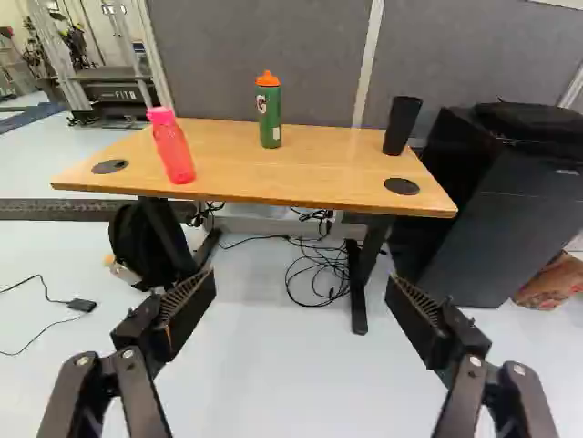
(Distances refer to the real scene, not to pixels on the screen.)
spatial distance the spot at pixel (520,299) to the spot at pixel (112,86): 4.410 meters
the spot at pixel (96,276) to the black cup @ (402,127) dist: 1.633 meters
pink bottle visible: yes
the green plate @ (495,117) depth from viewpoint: not in frame
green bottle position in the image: (271,114)
